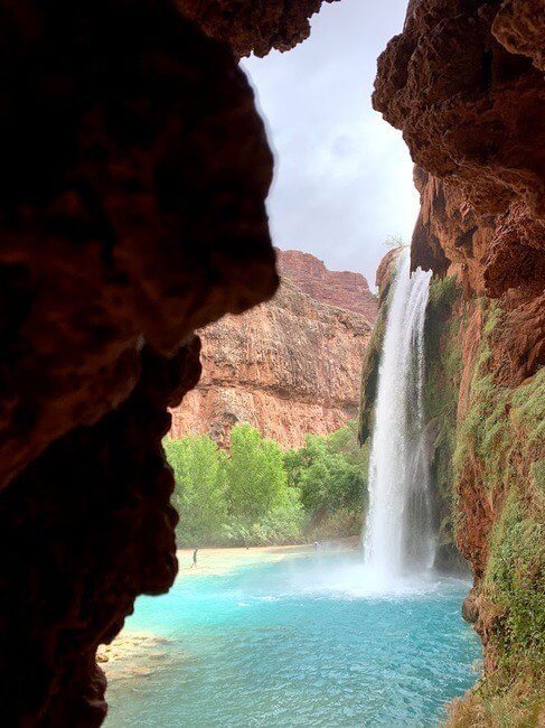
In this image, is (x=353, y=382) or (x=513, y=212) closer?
(x=513, y=212)

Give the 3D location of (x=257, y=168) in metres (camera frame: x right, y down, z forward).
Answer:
(-0.05, -0.66, 1.72)

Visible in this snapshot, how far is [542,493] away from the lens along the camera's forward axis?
18.9 feet

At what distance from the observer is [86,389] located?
1.93m

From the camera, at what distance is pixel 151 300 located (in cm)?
162

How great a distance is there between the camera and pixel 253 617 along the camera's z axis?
14.6 meters

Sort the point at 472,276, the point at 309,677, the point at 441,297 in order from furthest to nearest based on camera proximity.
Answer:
the point at 441,297
the point at 472,276
the point at 309,677

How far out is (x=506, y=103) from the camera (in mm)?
4988

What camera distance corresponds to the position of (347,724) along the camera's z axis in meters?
7.54

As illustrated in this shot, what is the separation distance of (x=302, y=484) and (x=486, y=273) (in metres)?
27.2

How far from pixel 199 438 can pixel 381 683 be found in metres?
29.1

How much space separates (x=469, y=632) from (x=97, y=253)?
1309cm

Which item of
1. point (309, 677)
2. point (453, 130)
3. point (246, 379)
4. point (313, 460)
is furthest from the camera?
point (246, 379)

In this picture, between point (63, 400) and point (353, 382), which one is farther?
point (353, 382)

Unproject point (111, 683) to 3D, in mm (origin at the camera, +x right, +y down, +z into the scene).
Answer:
(-3037, 6021, 9516)

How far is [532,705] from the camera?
188 inches

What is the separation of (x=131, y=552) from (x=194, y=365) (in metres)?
1.22

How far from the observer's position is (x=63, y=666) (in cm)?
258

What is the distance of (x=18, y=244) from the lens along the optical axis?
5.20 feet

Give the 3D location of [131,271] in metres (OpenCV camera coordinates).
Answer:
(-0.45, -0.29, 1.61)

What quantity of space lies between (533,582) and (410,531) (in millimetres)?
14548

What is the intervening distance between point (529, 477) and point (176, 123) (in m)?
6.09

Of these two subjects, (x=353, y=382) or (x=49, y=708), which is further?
(x=353, y=382)
